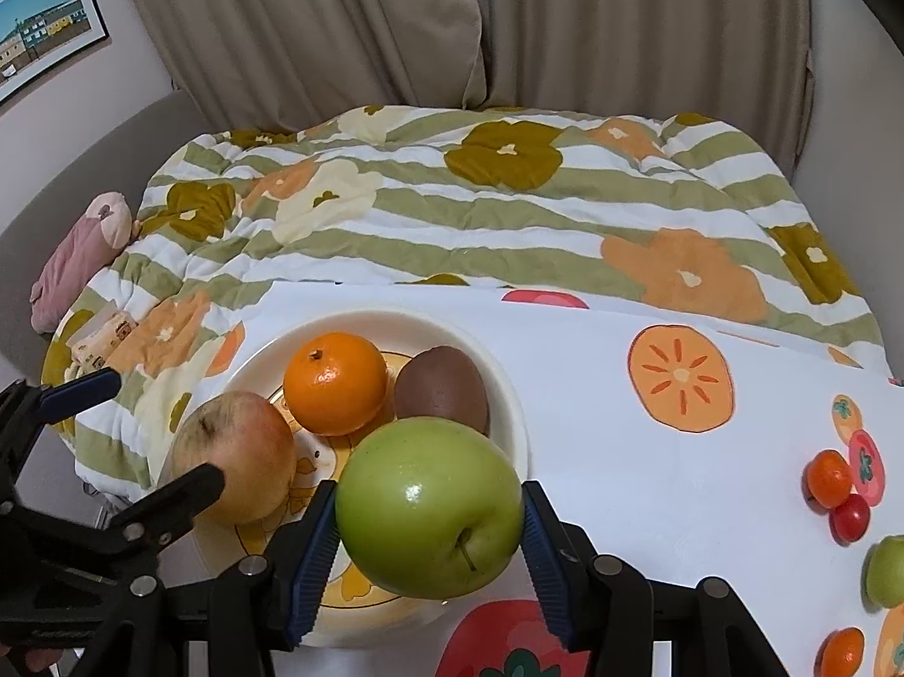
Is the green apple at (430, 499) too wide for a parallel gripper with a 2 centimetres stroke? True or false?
true
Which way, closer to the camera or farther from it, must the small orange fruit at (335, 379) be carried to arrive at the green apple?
closer
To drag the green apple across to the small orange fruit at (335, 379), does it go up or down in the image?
up
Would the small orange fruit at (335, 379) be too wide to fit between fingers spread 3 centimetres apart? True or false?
true
